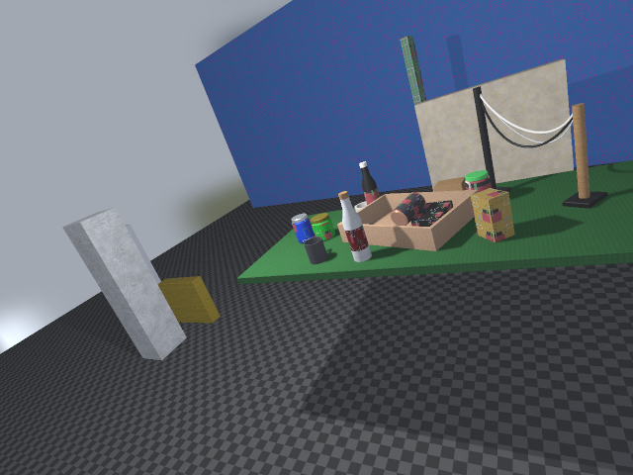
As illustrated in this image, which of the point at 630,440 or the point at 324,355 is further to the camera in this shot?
the point at 324,355

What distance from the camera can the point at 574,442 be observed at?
1177 mm

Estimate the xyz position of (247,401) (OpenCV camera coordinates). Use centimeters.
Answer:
(-36.5, 86.9, 186.6)

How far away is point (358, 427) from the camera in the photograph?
4.930ft

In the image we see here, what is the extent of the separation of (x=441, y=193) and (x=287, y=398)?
1260 millimetres

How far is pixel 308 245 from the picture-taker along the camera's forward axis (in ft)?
4.00

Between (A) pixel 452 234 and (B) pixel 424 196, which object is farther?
(B) pixel 424 196

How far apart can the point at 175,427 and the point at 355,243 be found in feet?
4.95

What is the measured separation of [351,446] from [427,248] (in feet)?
3.00

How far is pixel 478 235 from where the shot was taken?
1.05m

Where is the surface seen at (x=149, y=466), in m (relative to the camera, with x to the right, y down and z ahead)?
(-0.794, 1.091, 1.676)

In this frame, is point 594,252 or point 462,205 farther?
point 462,205

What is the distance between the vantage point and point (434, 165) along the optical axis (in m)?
2.67

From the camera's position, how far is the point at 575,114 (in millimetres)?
940

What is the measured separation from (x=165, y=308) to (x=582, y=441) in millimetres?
2462

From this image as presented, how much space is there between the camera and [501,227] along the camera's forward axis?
96.8cm

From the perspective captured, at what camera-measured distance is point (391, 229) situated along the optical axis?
1.14 metres

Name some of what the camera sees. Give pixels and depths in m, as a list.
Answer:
- bottle [354, 230]: 1.103 m
- mug [316, 250]: 1.222 m
- jar [322, 227]: 1.399 m
